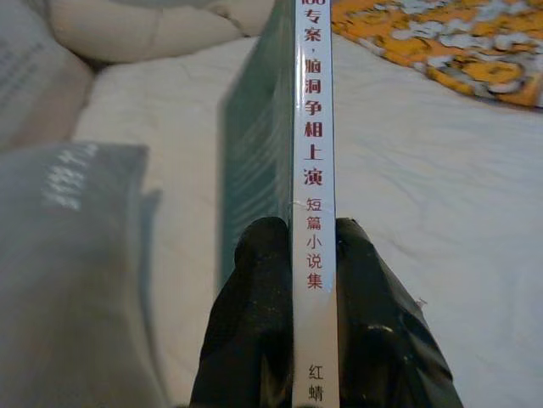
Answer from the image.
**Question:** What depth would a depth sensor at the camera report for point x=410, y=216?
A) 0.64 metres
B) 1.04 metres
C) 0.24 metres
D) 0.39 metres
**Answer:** D

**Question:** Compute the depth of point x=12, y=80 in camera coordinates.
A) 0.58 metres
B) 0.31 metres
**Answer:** A

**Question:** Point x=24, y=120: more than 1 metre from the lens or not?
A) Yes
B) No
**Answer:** B

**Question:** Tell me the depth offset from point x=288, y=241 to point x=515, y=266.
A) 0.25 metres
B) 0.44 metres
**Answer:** A

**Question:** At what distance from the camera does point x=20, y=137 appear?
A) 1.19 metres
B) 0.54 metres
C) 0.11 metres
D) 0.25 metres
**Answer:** B

